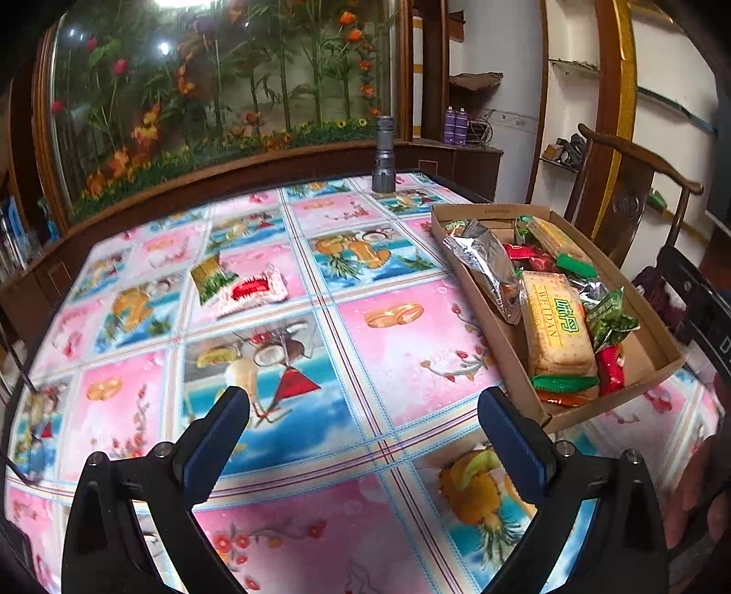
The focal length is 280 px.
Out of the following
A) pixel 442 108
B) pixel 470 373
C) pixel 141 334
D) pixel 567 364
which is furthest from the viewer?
pixel 442 108

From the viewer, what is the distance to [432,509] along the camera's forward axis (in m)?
0.125

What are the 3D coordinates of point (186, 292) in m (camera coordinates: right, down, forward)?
(-0.208, -0.018, 0.281)

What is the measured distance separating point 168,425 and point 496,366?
0.257 m

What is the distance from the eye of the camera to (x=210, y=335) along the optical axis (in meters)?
0.227

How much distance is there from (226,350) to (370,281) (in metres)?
0.156

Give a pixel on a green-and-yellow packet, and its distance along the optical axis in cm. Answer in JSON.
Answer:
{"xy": [211, 277], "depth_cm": 26.2}

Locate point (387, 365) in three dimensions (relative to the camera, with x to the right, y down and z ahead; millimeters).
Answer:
(18, 43, 207)

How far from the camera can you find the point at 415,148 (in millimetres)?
1285

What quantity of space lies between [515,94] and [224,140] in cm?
156.8

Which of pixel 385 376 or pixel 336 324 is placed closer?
pixel 385 376

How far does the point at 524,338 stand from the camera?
216 mm

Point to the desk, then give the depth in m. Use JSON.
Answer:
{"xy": [374, 347], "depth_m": 0.220}

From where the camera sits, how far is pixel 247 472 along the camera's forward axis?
0.141m

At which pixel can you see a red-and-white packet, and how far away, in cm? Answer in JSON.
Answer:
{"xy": [251, 292], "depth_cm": 24.7}

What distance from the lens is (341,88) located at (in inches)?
42.11

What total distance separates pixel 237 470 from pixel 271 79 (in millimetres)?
1401

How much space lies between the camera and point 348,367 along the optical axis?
0.674ft

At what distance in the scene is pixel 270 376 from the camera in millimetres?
198

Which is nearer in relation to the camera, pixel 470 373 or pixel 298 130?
pixel 470 373

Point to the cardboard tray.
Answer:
(658, 338)
